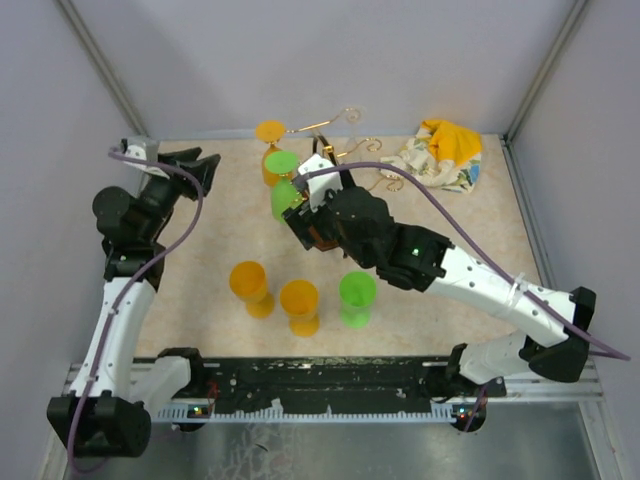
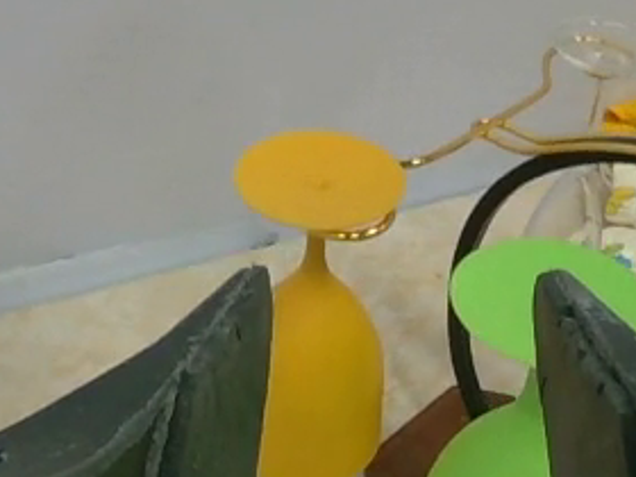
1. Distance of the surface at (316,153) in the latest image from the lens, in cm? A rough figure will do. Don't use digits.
forty centimetres
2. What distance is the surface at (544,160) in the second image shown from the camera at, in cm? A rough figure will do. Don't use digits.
forty-two centimetres
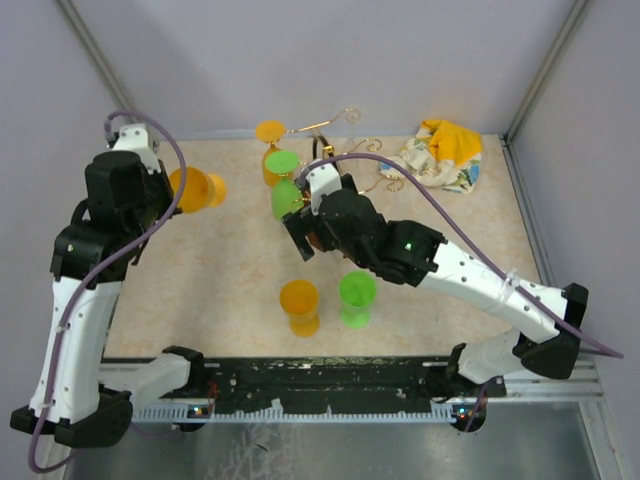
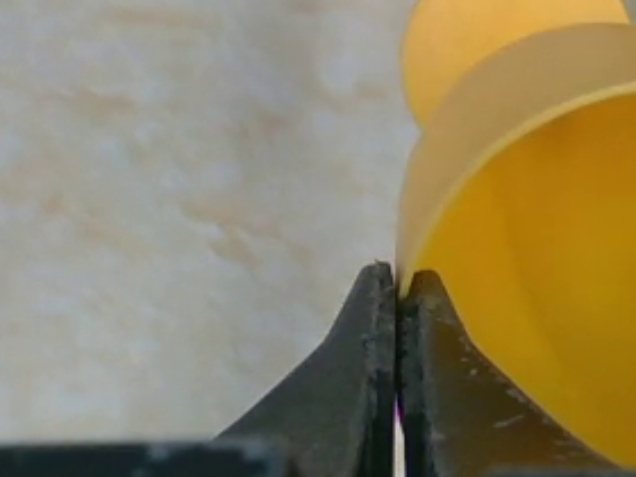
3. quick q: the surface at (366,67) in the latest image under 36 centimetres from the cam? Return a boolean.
false
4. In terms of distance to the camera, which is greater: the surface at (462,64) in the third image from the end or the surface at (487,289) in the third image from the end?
the surface at (462,64) in the third image from the end
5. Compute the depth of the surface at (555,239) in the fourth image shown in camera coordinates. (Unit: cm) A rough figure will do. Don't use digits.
twenty centimetres
